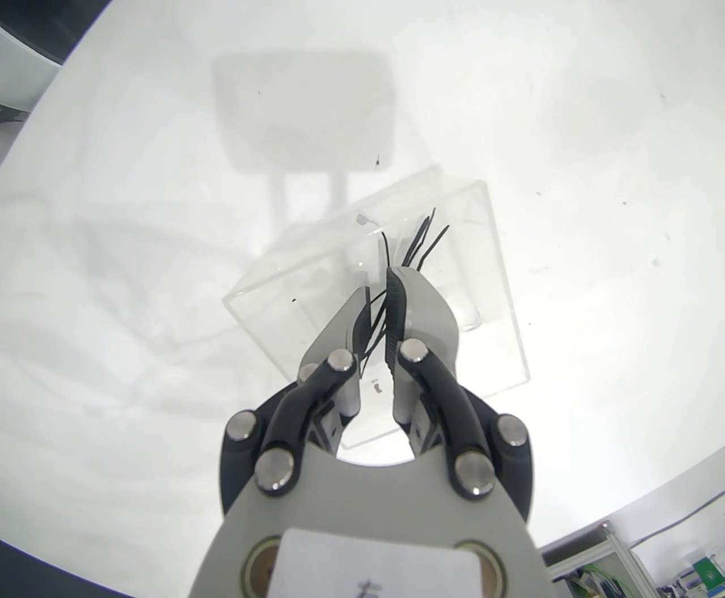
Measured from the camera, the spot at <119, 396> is 6 inches away.
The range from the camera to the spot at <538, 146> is 5 inches.
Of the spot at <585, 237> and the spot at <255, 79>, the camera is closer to the spot at <255, 79>.
